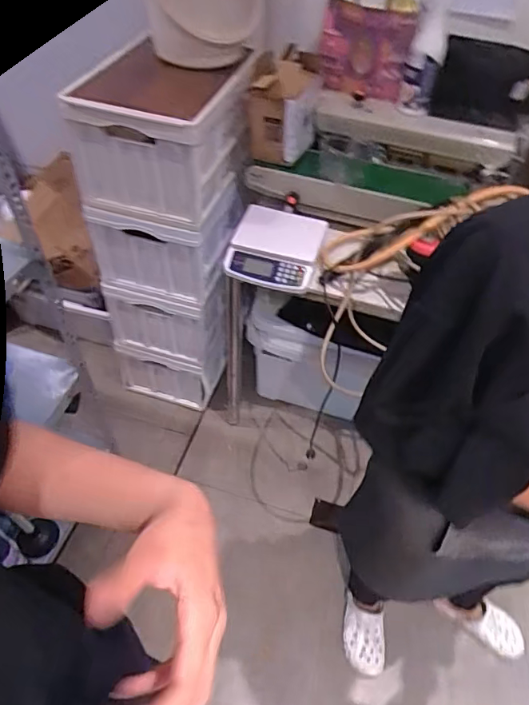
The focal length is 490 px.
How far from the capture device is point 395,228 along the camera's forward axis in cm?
121.6

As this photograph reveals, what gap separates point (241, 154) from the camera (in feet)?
4.25

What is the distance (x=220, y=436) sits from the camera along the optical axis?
5.693 ft

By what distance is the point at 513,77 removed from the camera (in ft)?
3.89

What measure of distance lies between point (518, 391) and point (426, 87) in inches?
40.95

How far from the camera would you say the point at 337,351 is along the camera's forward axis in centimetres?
151.2

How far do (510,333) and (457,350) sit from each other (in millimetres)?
49

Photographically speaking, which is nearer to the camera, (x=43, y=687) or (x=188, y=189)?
(x=43, y=687)

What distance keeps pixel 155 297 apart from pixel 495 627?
130.5cm

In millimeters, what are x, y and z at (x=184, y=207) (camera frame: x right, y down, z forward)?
(-196, -354, 1200)

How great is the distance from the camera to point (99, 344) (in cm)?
186.2

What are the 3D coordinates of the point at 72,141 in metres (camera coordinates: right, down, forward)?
(-0.460, -0.504, 1.176)

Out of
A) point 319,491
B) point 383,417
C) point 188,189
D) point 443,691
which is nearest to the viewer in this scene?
point 383,417

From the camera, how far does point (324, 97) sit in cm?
127.2

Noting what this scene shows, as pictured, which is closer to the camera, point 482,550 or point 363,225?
point 482,550

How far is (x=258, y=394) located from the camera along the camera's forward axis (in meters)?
1.80

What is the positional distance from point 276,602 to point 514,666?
25.01 inches

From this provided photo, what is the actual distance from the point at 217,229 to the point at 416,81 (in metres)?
0.63

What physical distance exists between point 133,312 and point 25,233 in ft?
2.04

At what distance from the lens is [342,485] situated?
161.8 cm

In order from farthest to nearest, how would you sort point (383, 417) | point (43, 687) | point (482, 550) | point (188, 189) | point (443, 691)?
1. point (443, 691)
2. point (188, 189)
3. point (482, 550)
4. point (383, 417)
5. point (43, 687)

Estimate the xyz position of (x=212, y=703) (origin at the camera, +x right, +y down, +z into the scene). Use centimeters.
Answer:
(-13.1, 88.1, 123.3)

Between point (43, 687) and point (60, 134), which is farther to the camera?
point (60, 134)
